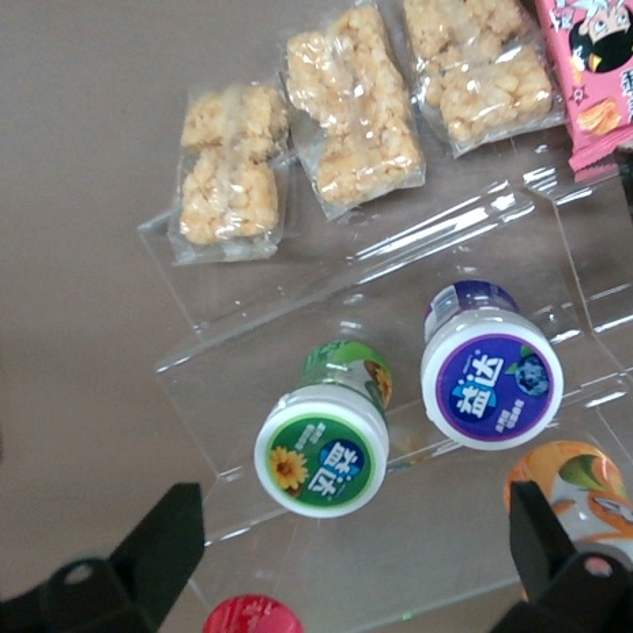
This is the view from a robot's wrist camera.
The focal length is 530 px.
How should I move, left or right, to get my gripper in line with the blue-lidded bottle near (489, 370)?

right

How should I move, left or right, to get my gripper in line with the green gum near (327, 444)?

left

Distance from the jaw tips to the blue-lidded bottle near (489, 370) along the approach axis in centimeters?

5

How far ahead along the tool axis is the green gum near (327, 444) from the TCP in centimeters?

6

vertical gripper-frame offset to the blue-lidded bottle near (489, 370) in centimeters? Count up as positive.

2

